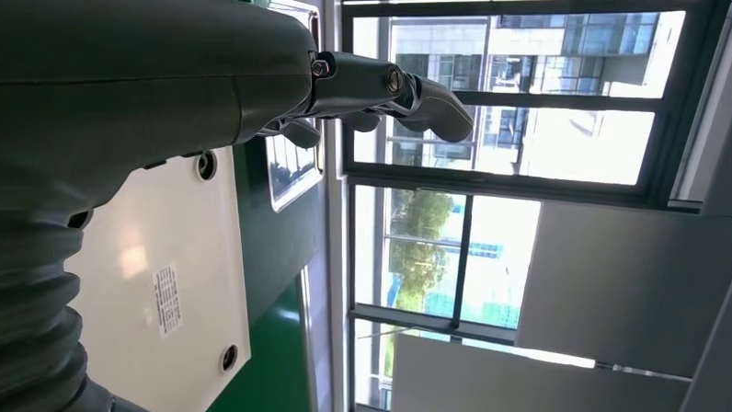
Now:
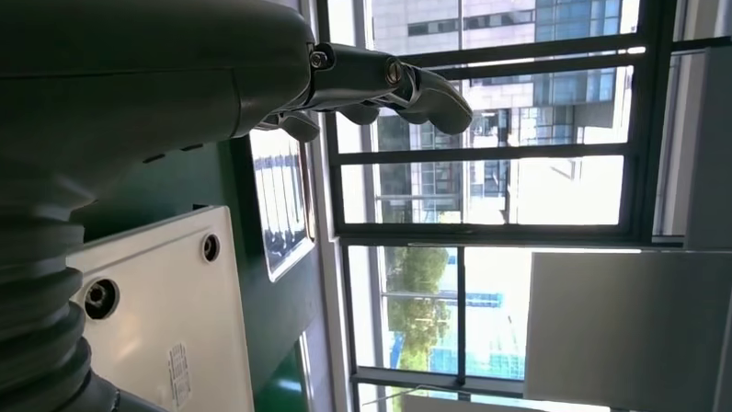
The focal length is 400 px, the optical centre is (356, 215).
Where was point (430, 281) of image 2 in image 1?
[434, 228]
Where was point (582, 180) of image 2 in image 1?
[601, 137]
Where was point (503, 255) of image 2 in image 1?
[511, 207]
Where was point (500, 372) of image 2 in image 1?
[491, 320]
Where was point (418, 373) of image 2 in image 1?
[413, 314]
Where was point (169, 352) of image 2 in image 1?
[157, 276]
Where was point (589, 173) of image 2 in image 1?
[609, 130]
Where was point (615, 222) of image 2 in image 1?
[633, 182]
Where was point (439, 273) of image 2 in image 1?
[442, 220]
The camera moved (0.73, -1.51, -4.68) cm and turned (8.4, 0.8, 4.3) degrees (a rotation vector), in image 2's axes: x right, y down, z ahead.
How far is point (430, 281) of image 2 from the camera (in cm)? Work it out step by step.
In image 1: (434, 228)
Lens distortion: small
Without the rotation = (434, 228) rotated by (-8.4, -0.8, -4.3) degrees = (432, 281)
Parallax in x = 432 − 430 = 2 px, too small to triangulate
Depth by eye ≈ 308.5 cm
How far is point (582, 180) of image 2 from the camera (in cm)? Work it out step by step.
In image 1: (601, 137)
Lens distortion: small
Without the rotation = (601, 137) rotated by (-8.4, -0.8, -4.3) degrees = (584, 180)
Parallax in x = 584 − 582 = 2 px, too small to triangulate
Depth by eye ≈ 251.5 cm
